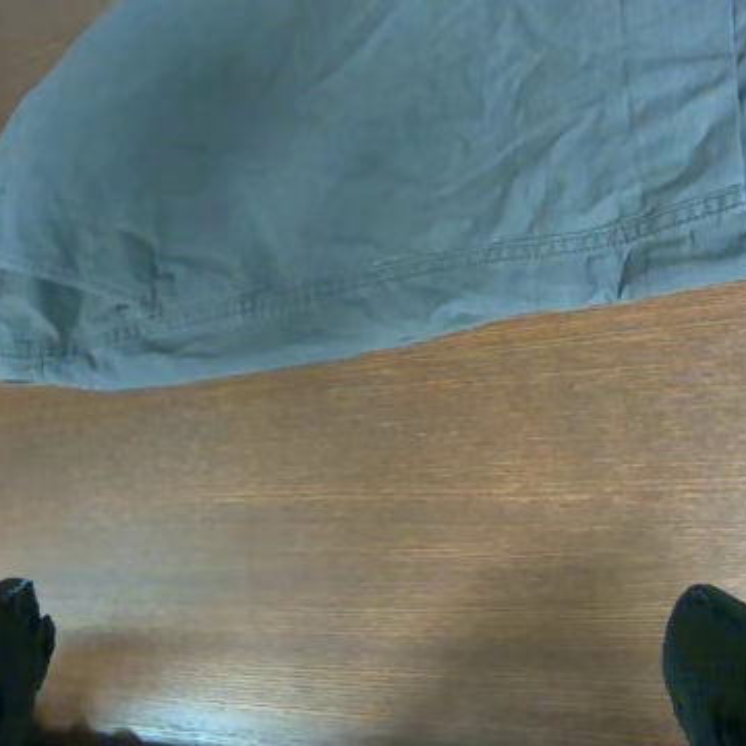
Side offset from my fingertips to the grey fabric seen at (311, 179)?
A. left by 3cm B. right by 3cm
A
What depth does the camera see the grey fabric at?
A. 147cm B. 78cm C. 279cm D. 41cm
D
